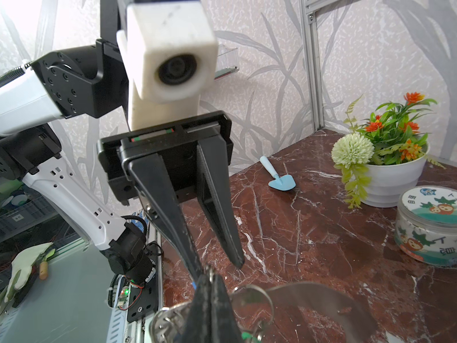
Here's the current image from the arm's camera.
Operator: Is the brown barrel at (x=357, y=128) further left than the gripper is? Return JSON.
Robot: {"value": null}
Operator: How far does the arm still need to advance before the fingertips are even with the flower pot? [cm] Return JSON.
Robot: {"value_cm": 24.8}
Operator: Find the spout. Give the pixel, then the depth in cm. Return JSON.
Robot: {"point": null, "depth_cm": null}
